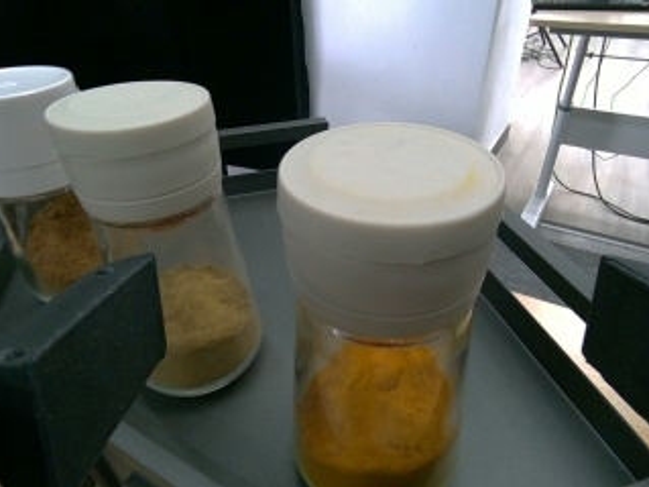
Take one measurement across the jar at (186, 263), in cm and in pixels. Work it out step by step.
Physical size ≈ 12.8 cm
Edge pixels: (118, 84), (231, 379)
Size in the image = sqrt((231 - 118)^2 + (379 - 84)^2) = 316 px
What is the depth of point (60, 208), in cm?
21.3
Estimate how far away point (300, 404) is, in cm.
14.3
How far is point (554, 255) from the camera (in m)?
0.20
